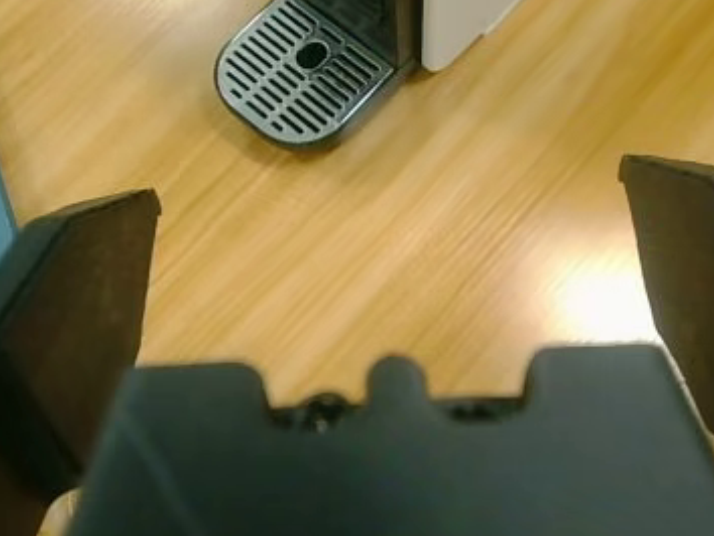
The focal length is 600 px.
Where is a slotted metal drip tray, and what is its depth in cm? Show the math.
Location: (295, 75)
Edges: (256, 129), (338, 27)
Size in the image = sqrt((338 - 256)**2 + (129 - 27)**2) = 131 px
True size ~ 7.5 cm
Distance from the camera = focal length * true size / size in the image = 600 * 7.5 / 131 = 34.4 cm
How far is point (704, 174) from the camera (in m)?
0.096
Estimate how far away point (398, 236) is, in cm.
32.3
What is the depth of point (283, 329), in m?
0.309
